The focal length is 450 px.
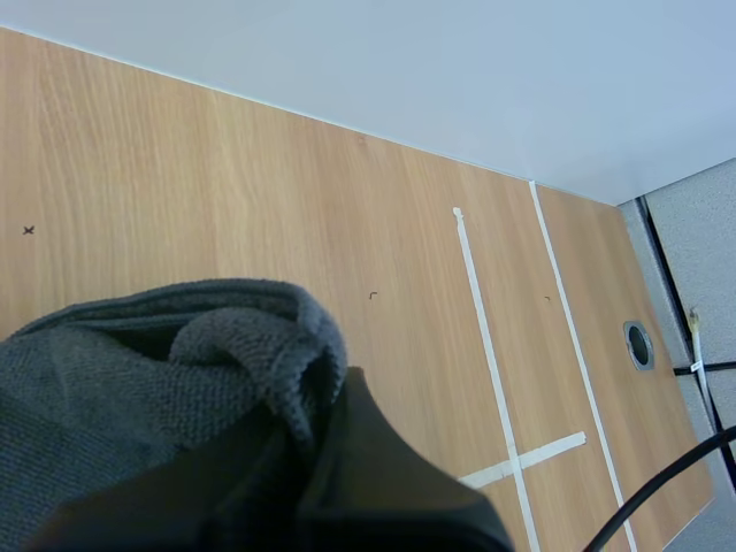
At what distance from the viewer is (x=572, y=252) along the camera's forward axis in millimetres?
583

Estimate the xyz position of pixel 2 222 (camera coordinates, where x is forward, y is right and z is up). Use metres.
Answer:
(0.214, -0.181, 0.024)

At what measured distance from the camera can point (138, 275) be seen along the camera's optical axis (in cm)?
24.5

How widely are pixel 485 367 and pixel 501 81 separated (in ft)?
0.801

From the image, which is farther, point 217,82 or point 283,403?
point 217,82

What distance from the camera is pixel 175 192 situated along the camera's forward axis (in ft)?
0.895

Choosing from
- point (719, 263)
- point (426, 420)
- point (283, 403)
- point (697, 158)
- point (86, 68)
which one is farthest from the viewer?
point (719, 263)

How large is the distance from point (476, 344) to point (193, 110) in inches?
11.66

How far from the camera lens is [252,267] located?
0.291 m

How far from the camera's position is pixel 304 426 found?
0.090 meters

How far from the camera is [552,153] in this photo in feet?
1.636

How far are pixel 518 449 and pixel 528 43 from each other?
33.3cm

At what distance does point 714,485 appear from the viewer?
2.097 ft

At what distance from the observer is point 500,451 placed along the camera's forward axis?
38.4cm

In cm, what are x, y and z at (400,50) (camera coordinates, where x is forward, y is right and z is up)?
(30.3, 1.7, 15.2)

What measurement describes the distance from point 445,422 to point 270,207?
213mm

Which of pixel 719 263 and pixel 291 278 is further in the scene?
pixel 719 263

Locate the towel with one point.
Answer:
[174, 358]
